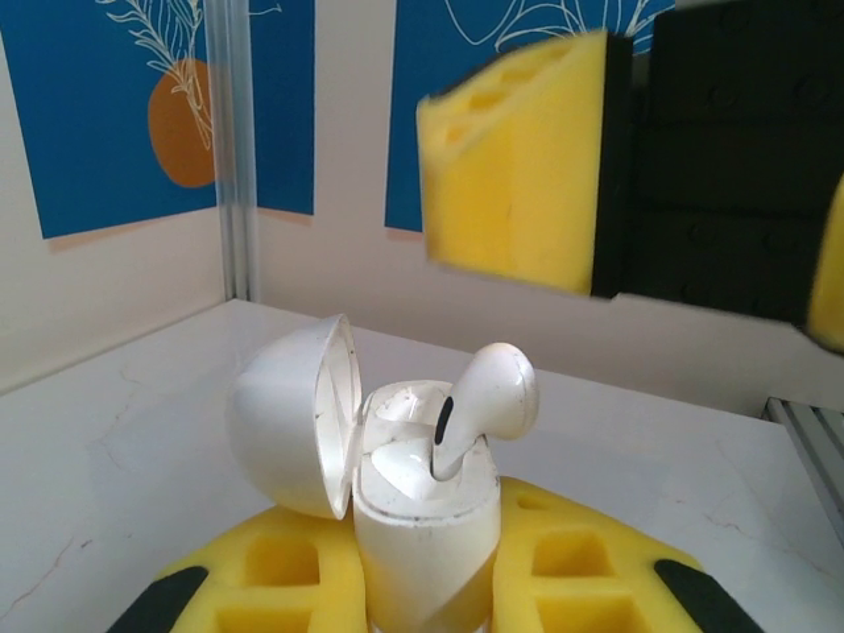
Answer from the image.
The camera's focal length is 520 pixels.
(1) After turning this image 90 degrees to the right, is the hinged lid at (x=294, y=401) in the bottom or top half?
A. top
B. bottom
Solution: A
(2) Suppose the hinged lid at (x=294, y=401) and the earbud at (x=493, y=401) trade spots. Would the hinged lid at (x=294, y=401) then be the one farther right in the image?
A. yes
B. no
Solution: A
